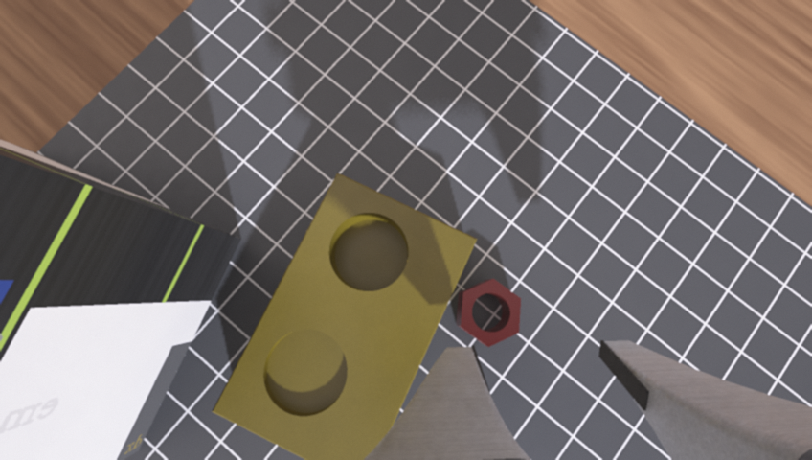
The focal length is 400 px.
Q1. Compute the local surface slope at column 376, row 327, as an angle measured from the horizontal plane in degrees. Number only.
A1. 0

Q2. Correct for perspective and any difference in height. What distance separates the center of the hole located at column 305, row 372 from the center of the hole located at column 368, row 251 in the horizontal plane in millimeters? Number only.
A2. 40

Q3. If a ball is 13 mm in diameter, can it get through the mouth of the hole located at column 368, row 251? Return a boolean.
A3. true

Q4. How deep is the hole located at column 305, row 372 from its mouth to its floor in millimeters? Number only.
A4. 3

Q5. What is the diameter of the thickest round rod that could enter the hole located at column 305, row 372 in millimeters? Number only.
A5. 25

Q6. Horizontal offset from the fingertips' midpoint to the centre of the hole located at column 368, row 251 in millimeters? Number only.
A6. 56

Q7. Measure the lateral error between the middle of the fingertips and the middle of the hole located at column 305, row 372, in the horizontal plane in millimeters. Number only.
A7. 67

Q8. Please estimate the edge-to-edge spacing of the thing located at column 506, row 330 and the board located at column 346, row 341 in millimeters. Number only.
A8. 4

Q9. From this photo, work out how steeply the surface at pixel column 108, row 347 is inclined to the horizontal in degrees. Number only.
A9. 90

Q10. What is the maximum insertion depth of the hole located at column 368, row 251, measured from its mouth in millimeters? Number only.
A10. 12

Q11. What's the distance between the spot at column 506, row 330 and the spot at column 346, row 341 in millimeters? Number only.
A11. 52

